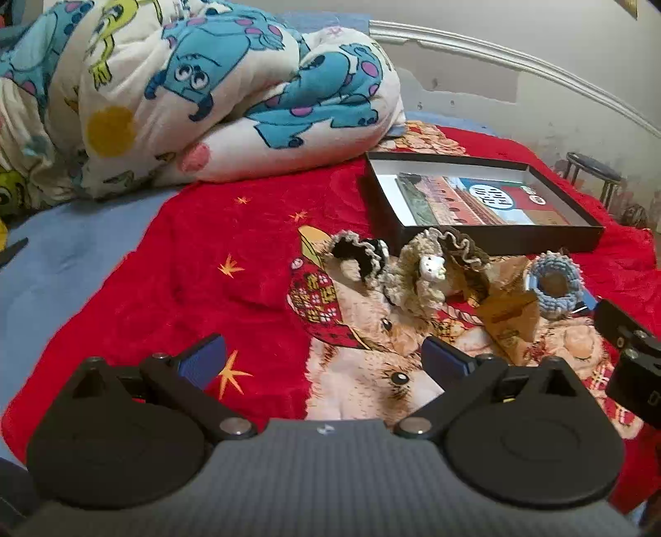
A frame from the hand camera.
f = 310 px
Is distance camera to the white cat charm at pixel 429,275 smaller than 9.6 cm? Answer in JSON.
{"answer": false}
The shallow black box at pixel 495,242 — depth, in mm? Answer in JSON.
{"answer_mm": 296}
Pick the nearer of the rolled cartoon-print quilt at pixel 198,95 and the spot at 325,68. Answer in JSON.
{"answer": "rolled cartoon-print quilt at pixel 198,95"}
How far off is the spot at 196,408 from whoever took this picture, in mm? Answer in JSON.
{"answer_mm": 65}
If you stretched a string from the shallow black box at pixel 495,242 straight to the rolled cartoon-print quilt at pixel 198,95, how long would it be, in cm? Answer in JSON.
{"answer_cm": 43}
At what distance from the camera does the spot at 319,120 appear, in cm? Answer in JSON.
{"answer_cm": 44}
